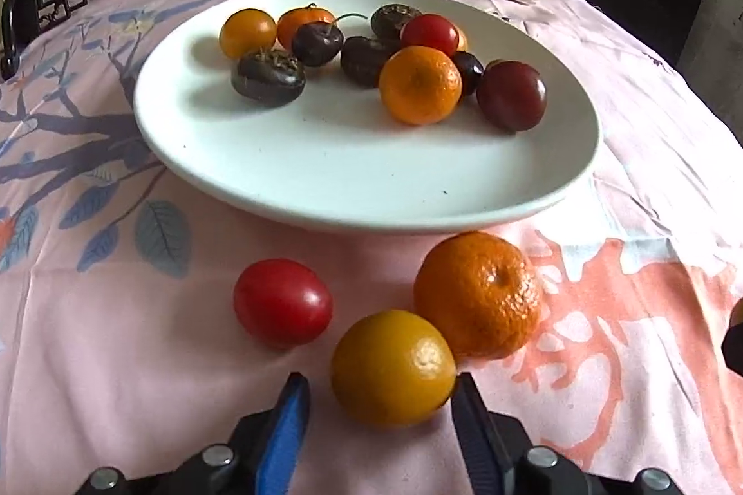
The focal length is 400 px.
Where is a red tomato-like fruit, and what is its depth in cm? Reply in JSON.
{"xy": [284, 306], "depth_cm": 11.9}
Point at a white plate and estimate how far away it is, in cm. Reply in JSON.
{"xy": [327, 161], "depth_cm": 17.4}
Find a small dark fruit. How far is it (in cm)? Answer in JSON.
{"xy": [270, 76], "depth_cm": 17.4}
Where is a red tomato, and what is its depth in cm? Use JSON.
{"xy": [427, 30], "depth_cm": 18.2}
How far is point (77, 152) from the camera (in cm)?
17.2
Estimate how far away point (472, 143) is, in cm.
19.4
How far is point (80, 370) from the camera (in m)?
0.116
